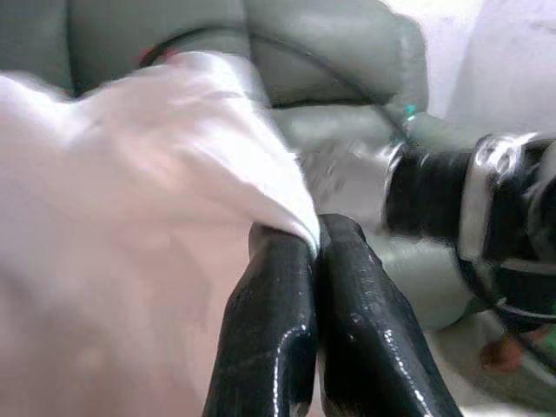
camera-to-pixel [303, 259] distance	6.7 cm
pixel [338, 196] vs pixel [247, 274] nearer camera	pixel [247, 274]
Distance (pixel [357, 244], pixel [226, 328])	3.0 cm
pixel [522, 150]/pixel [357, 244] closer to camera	pixel [357, 244]
